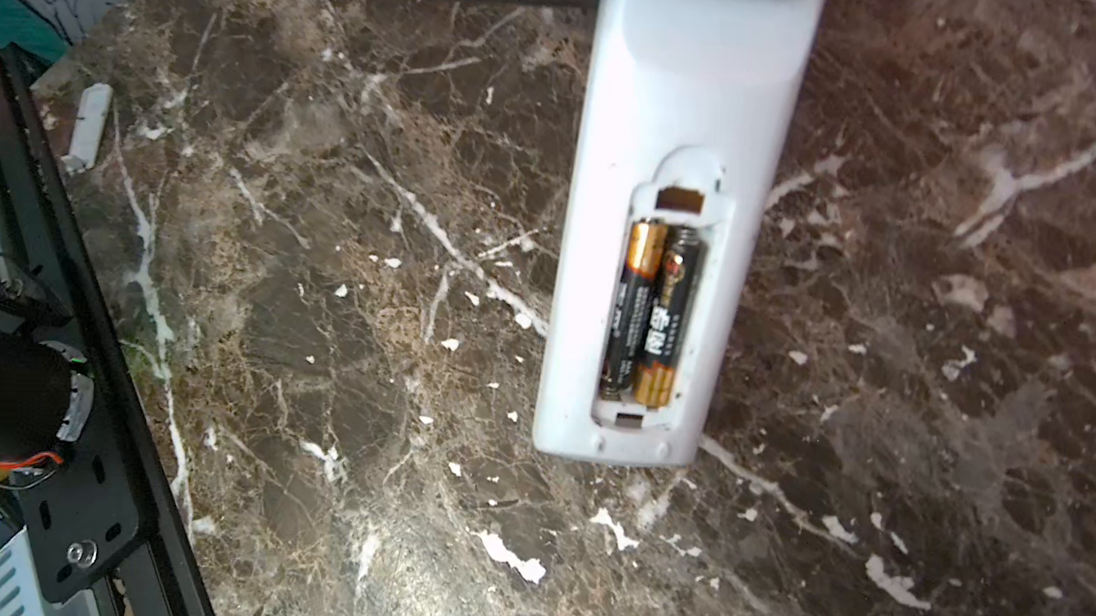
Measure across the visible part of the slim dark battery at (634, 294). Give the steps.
Physical size ≈ 4.5 cm
Endpoints: (611, 398), (651, 220)
Apparent size = √((651 − 611)² + (398 − 220)²) = 182 px
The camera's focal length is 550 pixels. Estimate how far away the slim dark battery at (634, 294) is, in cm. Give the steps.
Distance = focal length × physical size ÷ apparent size = 550 × 4.5 ÷ 182 = 13.6 cm
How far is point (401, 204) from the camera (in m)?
0.289
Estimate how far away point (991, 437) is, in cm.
19.0
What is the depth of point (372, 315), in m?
0.278
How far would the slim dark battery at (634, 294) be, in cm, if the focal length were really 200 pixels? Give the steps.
Distance = focal length × physical size ÷ apparent size = 200 × 4.5 ÷ 182 = 4.9 cm
